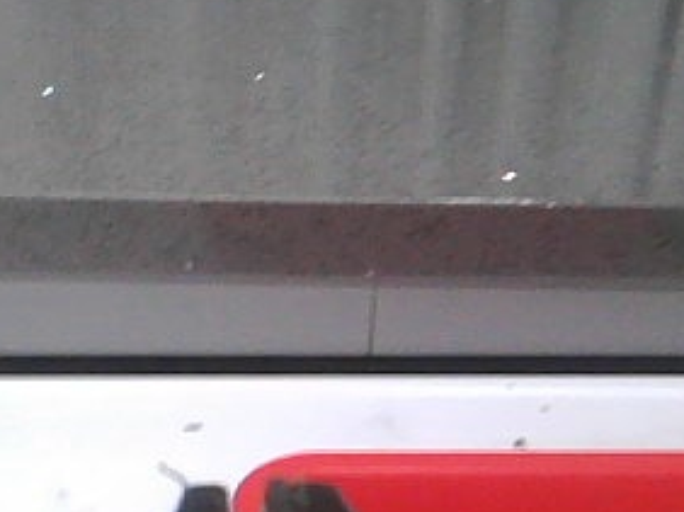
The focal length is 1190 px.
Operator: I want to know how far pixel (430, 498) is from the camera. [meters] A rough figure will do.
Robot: 0.46 meters, roughly.
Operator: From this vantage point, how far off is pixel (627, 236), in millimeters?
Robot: About 567 millimeters from the camera.
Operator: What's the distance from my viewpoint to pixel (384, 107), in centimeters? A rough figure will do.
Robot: Roughly 68 centimeters from the viewpoint.
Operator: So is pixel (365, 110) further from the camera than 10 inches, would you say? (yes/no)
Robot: yes
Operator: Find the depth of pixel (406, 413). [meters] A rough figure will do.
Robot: Estimated at 0.55 meters.
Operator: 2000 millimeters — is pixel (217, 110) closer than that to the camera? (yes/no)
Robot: yes
